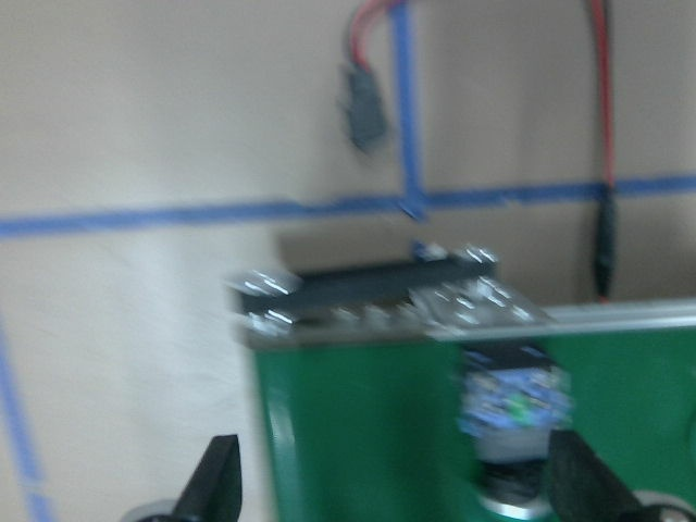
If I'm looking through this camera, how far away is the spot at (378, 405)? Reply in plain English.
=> By my estimate, the spot at (378, 405) is 0.220 m from the camera.
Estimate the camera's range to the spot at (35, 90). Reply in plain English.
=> Seen from the camera, the spot at (35, 90) lies at a depth of 0.246 m.
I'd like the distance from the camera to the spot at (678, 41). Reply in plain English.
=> The spot at (678, 41) has a depth from the camera of 0.255 m.
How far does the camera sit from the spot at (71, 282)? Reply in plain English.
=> The camera sees the spot at (71, 282) at a depth of 0.270 m.
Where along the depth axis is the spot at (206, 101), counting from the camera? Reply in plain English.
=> From the lens, the spot at (206, 101) is about 0.251 m away.
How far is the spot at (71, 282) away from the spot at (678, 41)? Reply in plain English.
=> Going straight from the spot at (71, 282) to the spot at (678, 41) covers 0.340 m.
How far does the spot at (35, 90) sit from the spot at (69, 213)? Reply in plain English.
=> Between the spot at (69, 213) and the spot at (35, 90), the distance is 0.061 m.
